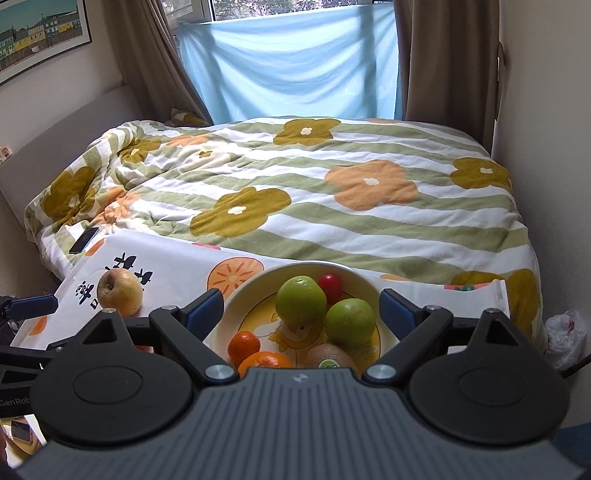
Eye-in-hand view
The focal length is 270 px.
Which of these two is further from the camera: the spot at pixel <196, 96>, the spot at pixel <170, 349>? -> the spot at pixel <196, 96>
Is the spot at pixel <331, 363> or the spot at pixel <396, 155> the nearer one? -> the spot at pixel <331, 363>
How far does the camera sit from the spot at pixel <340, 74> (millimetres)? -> about 1317 mm
